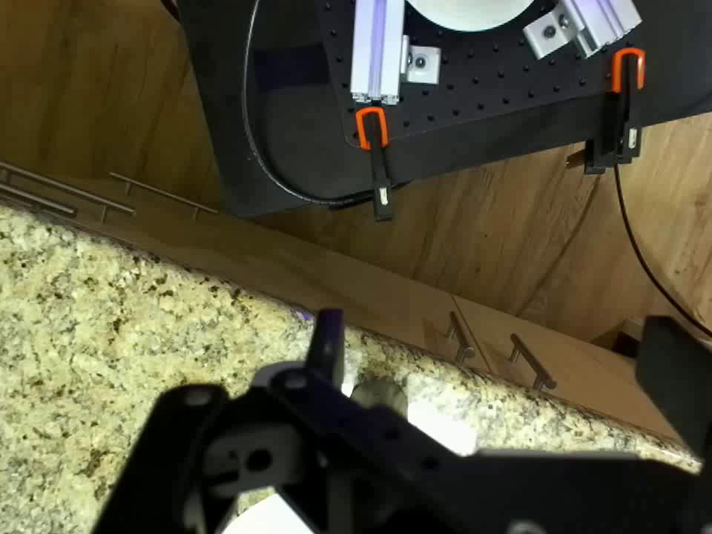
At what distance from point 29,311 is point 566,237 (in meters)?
1.14

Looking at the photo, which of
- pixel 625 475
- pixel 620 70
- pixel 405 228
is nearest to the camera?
pixel 625 475

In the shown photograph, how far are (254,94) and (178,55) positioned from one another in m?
0.93

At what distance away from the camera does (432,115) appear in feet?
1.62

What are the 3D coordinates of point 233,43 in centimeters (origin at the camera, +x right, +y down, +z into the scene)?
(-11.2, -20.6, 51.2)

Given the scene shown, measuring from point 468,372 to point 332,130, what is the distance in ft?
0.84

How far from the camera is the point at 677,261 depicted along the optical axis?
129.0 cm

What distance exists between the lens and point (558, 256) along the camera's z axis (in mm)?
1310

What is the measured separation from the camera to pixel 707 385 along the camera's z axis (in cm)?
12.1

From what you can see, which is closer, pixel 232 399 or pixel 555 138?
pixel 232 399

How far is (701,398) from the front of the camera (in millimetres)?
124

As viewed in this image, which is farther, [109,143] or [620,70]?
[109,143]

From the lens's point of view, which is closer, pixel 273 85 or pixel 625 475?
pixel 625 475

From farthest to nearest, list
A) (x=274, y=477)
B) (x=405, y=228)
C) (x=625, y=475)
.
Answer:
(x=405, y=228) > (x=274, y=477) > (x=625, y=475)

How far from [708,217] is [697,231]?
0.04 m

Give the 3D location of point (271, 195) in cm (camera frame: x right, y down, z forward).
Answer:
(-8.0, -6.8, 52.7)

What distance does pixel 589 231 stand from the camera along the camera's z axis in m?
1.29

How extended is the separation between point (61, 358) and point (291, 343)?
0.20 metres

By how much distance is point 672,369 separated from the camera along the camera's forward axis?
13.6 cm

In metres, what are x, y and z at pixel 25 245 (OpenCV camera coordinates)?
(-0.283, -0.019, 0.492)

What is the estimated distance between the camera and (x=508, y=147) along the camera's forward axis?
49.9cm

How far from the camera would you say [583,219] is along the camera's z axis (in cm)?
129.3

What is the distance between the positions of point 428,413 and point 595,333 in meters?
1.00
